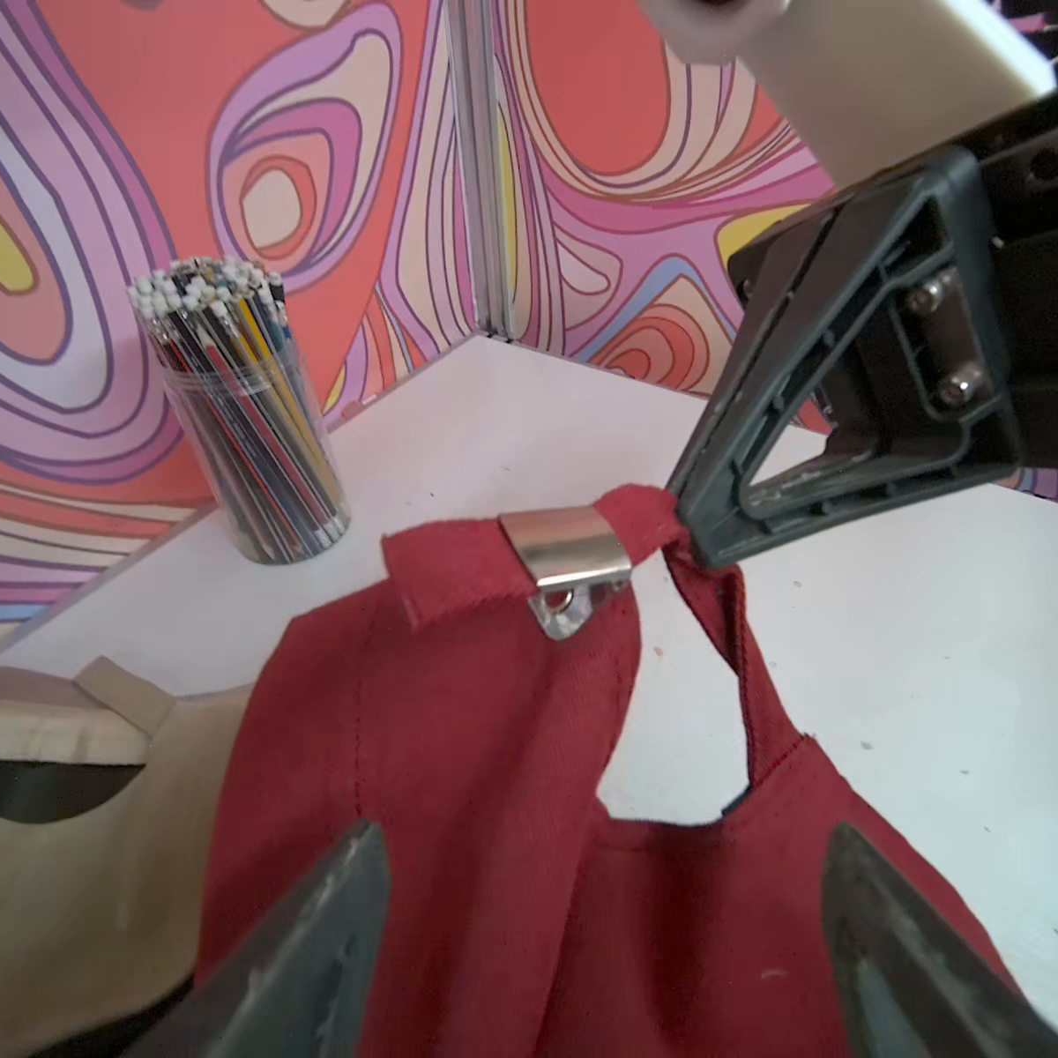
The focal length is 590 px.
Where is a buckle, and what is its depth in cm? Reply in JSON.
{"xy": [571, 553], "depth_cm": 9.9}
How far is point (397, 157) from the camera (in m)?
0.606
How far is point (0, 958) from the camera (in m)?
0.226
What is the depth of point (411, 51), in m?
0.582
